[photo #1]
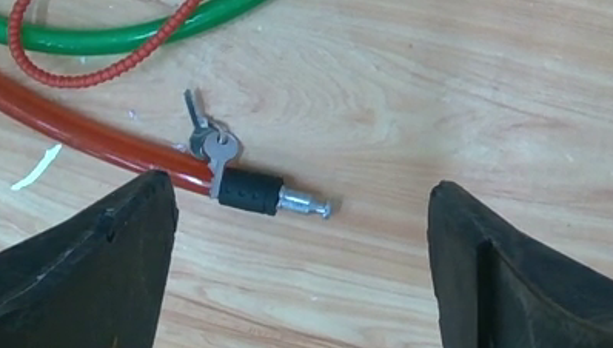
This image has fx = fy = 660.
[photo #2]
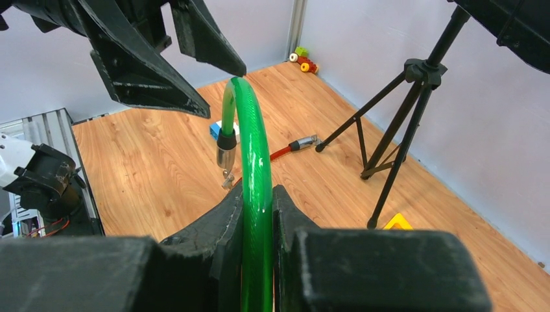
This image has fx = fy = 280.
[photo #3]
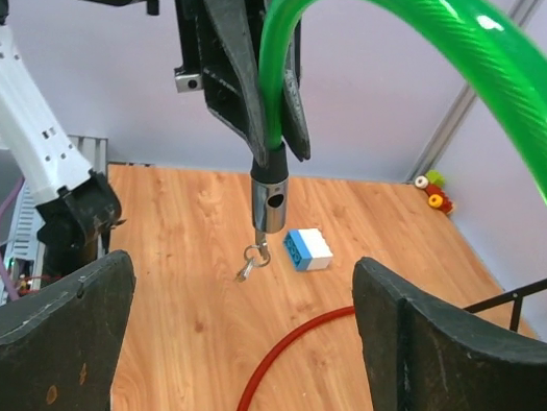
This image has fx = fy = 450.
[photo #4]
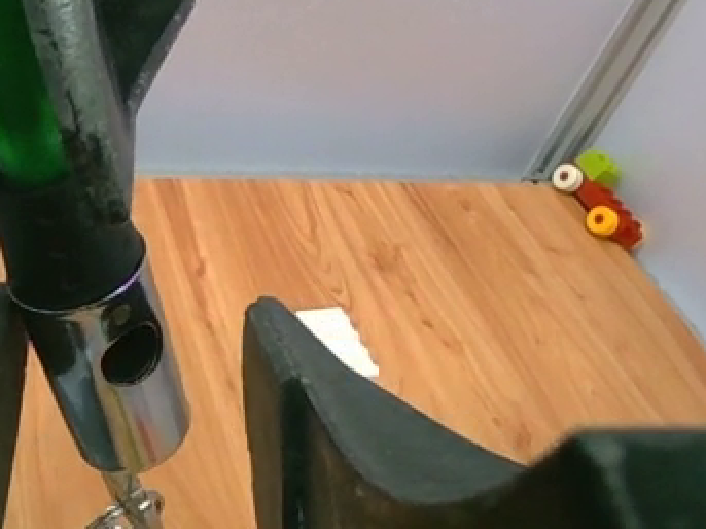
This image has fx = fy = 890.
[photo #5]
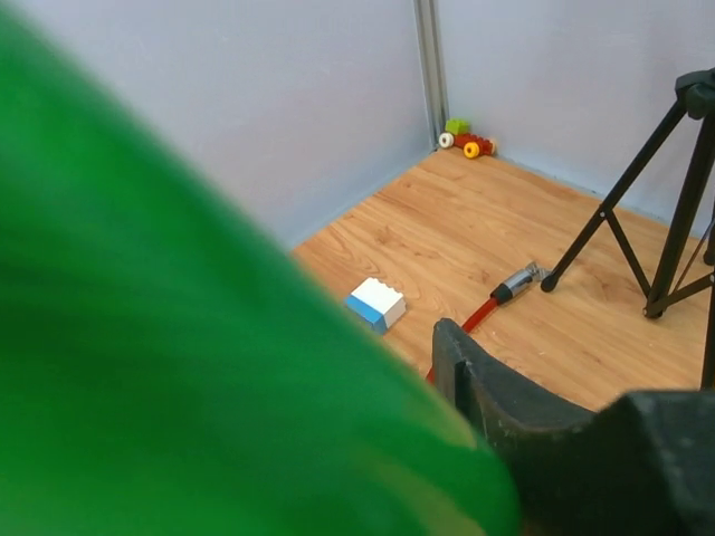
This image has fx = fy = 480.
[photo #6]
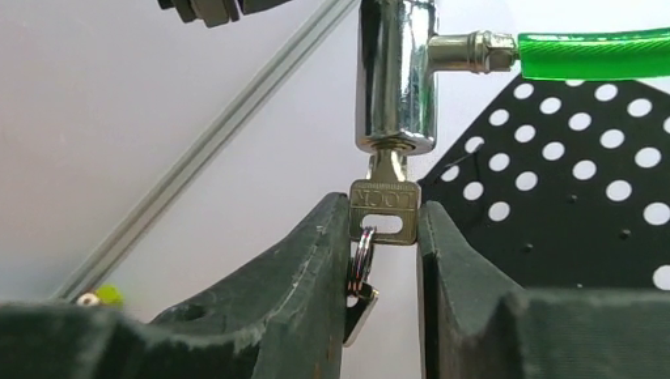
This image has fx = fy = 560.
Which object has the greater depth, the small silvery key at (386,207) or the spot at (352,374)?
the spot at (352,374)

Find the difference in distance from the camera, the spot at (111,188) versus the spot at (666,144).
36.8 cm

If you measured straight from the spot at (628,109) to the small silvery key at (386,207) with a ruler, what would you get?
49.1 cm

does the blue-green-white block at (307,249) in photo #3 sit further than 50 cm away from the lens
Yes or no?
yes

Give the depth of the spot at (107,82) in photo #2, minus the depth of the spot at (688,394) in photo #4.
-58.5 cm

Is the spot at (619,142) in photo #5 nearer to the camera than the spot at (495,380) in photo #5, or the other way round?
the spot at (495,380) in photo #5

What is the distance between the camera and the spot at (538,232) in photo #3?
82.0 cm

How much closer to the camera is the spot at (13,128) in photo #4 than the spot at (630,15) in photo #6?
62.2 cm

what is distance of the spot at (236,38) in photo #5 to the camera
66.0 cm

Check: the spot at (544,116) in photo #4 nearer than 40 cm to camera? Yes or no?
no

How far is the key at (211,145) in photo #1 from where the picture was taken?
29.2 cm

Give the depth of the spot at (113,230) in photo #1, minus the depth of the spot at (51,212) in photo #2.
-38.0 cm

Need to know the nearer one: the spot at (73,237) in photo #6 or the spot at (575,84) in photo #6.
the spot at (575,84) in photo #6

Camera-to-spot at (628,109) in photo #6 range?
53.0 cm

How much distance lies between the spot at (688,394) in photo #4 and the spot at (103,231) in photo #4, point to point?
75.3 cm

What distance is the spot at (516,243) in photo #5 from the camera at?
70.3 cm

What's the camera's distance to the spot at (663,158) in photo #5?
63.4 cm

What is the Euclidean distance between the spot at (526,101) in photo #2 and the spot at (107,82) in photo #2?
66.1 cm

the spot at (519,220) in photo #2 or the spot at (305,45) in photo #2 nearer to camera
the spot at (519,220) in photo #2

